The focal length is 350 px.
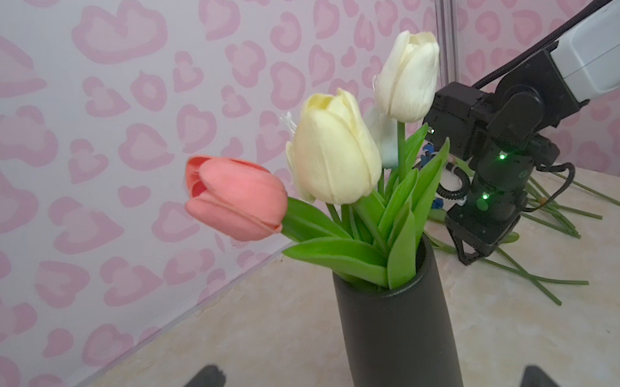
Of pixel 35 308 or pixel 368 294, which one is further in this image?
pixel 35 308

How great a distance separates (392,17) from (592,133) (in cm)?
44.4

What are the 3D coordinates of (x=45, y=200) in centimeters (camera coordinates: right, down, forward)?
(-31.0, 0.7, 48.2)

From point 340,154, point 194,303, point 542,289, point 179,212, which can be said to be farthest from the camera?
point 194,303

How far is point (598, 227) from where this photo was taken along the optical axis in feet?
1.514

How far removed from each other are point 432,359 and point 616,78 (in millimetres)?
243

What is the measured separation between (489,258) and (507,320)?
0.338 feet

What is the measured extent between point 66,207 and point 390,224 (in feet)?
1.444

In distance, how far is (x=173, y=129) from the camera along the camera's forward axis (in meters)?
0.532

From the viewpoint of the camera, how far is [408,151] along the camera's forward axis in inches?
9.66

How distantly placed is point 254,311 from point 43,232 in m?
0.273

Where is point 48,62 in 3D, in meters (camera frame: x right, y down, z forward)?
(-0.290, -0.140, 0.450)

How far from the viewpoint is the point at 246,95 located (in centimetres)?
57.2

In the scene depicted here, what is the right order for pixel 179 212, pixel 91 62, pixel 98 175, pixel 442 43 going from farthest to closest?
pixel 442 43
pixel 179 212
pixel 98 175
pixel 91 62

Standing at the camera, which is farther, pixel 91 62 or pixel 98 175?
pixel 98 175

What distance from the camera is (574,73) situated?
25.0 centimetres

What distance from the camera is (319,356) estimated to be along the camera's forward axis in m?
0.442

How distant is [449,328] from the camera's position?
0.248 metres

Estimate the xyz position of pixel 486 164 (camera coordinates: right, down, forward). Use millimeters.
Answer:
(191, -29, 354)

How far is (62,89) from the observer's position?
0.462 metres

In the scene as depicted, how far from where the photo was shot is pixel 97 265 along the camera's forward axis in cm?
52.9

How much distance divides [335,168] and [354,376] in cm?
19.7

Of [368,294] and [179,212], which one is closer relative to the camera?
[368,294]
